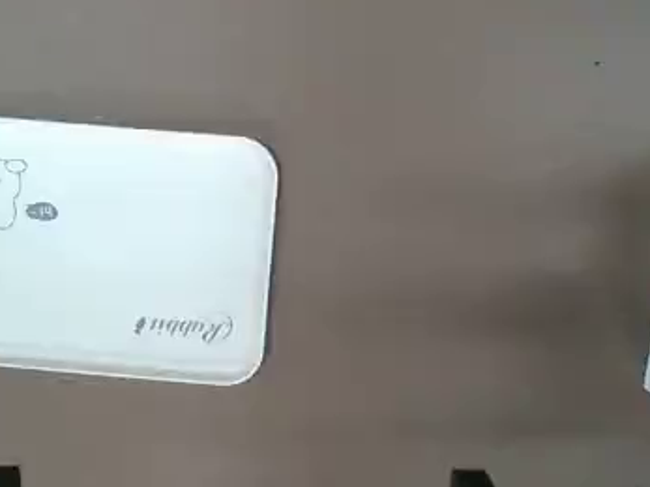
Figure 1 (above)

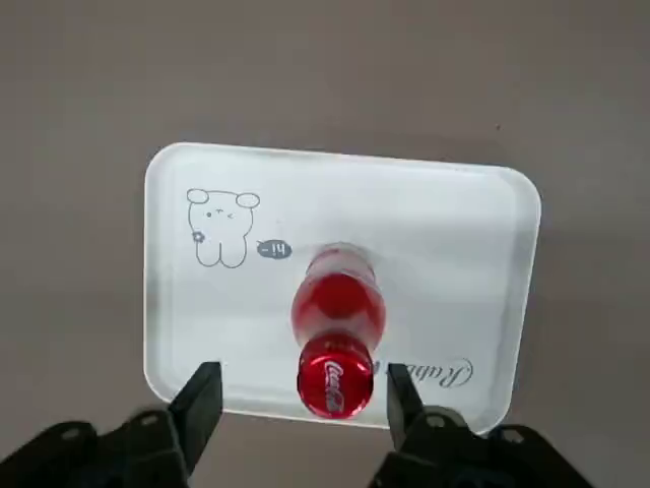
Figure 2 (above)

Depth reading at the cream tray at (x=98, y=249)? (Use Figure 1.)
approximately 24.7 in
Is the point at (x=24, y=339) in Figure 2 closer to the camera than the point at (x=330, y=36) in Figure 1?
yep
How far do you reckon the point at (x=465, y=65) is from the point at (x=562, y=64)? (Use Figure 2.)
approximately 2.8 in
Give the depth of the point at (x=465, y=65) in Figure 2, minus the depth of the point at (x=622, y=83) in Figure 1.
-13.1 in
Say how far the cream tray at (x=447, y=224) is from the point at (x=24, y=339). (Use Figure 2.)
approximately 14.9 in
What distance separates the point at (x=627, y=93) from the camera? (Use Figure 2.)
approximately 11.6 in
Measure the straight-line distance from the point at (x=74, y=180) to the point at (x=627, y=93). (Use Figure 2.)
approximately 17.3 in
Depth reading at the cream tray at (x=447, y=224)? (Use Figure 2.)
approximately 12.2 in
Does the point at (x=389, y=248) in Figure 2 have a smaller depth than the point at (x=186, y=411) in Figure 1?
yep
